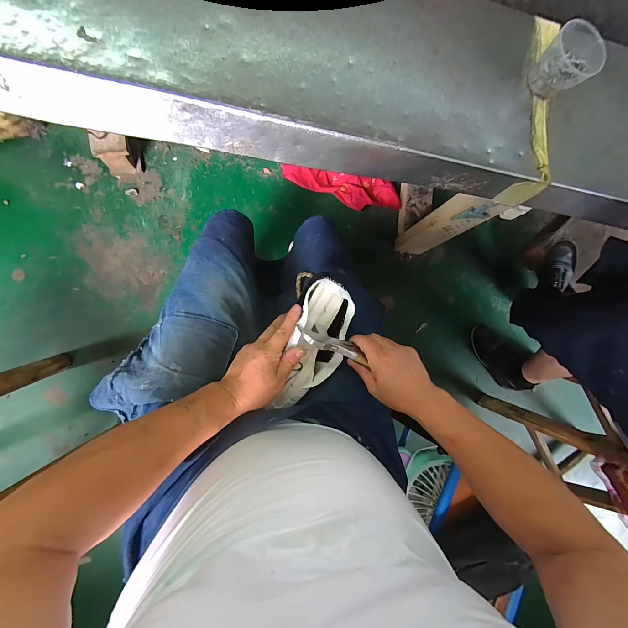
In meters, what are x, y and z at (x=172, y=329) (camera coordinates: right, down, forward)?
(-0.204, 0.022, 0.430)

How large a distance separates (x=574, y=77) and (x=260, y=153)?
38.2 cm

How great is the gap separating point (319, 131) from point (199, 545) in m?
0.415

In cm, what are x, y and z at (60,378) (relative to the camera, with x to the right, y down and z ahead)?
(-74.1, 18.8, 86.7)

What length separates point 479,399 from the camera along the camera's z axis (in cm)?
107.5

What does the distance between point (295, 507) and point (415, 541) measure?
0.115m

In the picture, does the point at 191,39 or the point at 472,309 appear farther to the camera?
the point at 472,309

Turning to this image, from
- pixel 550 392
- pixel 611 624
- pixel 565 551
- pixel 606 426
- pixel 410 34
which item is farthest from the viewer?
pixel 550 392

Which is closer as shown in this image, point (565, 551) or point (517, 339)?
point (565, 551)

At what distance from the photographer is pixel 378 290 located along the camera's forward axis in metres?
1.084

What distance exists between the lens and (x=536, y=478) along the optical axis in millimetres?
318

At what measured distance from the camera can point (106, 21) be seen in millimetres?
299

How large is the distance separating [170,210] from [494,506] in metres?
1.079

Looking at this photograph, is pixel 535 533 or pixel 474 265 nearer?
pixel 535 533

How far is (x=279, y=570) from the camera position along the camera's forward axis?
21.3 centimetres

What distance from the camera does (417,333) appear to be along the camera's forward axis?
3.524 ft

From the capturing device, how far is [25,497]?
236 mm

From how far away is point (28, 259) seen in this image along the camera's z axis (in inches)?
35.05

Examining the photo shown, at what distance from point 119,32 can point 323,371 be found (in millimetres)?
453

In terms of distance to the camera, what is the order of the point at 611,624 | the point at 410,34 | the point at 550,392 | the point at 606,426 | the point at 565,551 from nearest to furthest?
the point at 611,624
the point at 565,551
the point at 410,34
the point at 606,426
the point at 550,392

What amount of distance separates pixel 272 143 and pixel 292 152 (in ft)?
0.081

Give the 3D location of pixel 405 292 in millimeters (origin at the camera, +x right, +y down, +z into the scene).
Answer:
(333, -77, 1083)

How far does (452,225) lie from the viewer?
31.03 inches
